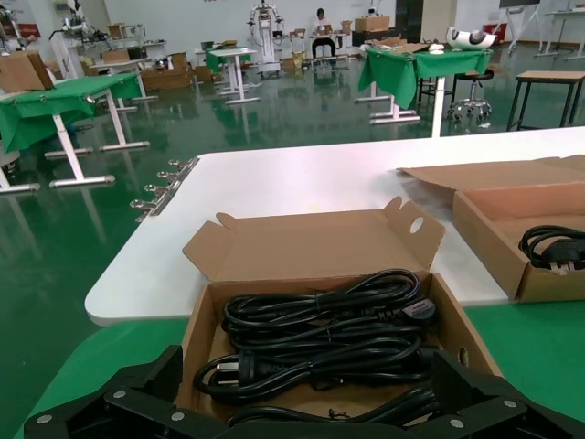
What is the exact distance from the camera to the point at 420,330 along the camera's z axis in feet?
1.08

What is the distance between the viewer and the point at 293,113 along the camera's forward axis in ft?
16.23

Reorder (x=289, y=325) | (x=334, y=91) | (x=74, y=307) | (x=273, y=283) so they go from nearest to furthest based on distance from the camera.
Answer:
(x=289, y=325)
(x=273, y=283)
(x=74, y=307)
(x=334, y=91)

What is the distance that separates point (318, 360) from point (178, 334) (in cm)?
16.5

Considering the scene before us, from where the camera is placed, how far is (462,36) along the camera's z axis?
2822 mm

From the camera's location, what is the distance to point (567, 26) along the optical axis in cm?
540.1

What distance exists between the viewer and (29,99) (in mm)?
2729

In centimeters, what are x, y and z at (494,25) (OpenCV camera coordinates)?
(357.5, -336.4, 620.9)

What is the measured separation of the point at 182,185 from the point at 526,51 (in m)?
7.35

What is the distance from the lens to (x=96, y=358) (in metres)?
0.37

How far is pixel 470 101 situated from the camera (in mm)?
4036

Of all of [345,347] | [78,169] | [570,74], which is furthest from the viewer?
[78,169]

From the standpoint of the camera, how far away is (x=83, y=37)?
5275 mm

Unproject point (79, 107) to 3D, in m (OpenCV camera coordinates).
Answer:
(-1.641, -0.857, 2.774)

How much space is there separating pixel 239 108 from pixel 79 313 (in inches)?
170.58

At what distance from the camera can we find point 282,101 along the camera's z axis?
18.438 feet

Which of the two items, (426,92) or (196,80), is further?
(196,80)

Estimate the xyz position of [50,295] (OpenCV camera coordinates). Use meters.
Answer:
(-1.248, 0.410, 1.850)

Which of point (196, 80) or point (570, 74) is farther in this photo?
point (196, 80)

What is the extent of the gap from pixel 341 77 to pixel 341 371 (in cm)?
690.0

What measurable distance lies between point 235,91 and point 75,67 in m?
2.40

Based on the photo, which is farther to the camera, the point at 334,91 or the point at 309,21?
the point at 309,21

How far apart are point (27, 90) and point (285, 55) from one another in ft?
16.15
